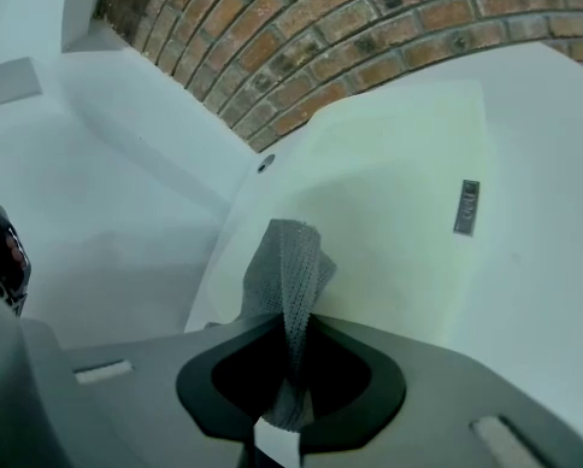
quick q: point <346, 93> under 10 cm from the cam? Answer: no
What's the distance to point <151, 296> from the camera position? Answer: Roughly 35.8 cm.
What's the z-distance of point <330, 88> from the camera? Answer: The depth is 33.5 cm.
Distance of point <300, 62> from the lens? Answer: About 29.6 cm.
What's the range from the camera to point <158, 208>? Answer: Depth: 37.9 cm.
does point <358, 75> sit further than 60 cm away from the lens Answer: no
